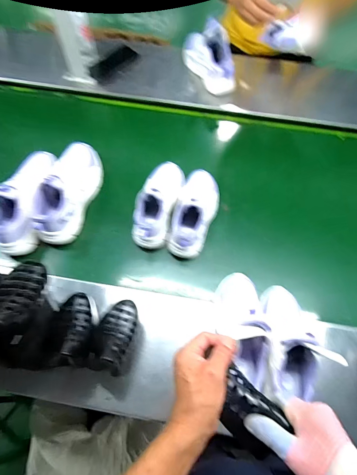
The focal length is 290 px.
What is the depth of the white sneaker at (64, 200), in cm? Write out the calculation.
Edges: (88, 145), (44, 242)
Actual size across the view ≈ 26.3 cm
Size in pixels = √((88 - 44)² + (242 - 145)²) = 107 px
Depth = focal length · actual size / size in pixels = 290 · 26.3 / 107 = 71.3 cm
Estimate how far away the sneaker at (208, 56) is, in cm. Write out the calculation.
Edges: (211, 17), (211, 94)
Actual size across the view ≈ 22.3 cm
Size in pixels = 94 - 17 = 77 px
Depth = focal length · actual size / size in pixels = 290 · 22.3 / 77 = 84.0 cm
